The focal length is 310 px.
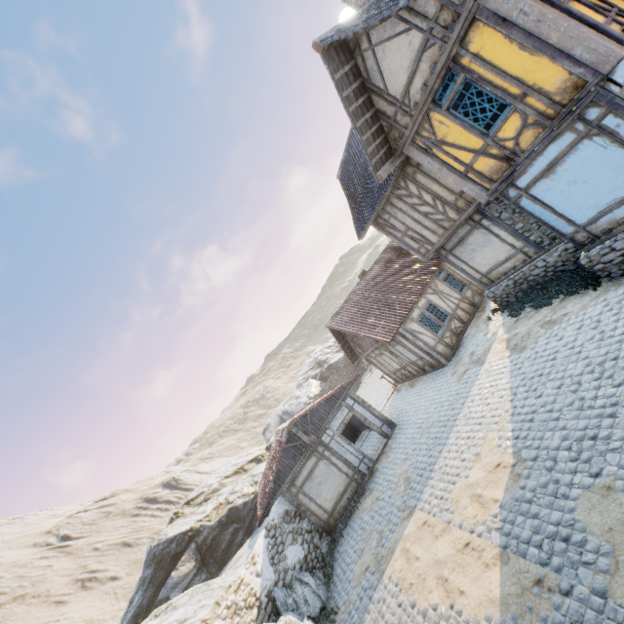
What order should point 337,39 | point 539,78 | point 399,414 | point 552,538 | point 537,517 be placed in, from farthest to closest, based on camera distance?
point 399,414
point 337,39
point 539,78
point 537,517
point 552,538

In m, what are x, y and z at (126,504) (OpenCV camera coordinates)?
(-30.08, 31.19, 50.53)

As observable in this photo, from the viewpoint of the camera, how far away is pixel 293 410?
36312 millimetres

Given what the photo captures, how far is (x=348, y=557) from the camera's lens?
11562mm

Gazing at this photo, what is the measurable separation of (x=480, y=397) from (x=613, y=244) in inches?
227

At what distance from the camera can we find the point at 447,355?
15.4 m

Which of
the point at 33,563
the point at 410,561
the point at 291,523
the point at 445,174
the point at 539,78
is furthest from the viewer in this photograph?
the point at 33,563

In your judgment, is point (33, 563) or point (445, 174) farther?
point (33, 563)

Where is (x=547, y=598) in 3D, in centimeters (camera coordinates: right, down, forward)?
(379, 460, 502)

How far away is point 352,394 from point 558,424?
992 centimetres

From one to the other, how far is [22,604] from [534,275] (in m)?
58.6

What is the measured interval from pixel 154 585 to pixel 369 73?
100.0 feet

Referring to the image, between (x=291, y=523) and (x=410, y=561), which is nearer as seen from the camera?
(x=410, y=561)

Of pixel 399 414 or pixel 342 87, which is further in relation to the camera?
pixel 399 414

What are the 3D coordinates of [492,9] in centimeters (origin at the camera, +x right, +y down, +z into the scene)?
(373, -624, 643)

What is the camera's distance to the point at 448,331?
15.9 m

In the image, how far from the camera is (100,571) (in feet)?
122

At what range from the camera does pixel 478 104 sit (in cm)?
779

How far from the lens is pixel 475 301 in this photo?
1681 centimetres

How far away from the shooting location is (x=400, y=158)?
10.1 metres

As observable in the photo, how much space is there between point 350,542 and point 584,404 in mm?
9865

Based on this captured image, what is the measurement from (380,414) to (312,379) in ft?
83.2

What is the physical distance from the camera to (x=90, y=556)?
40781 mm
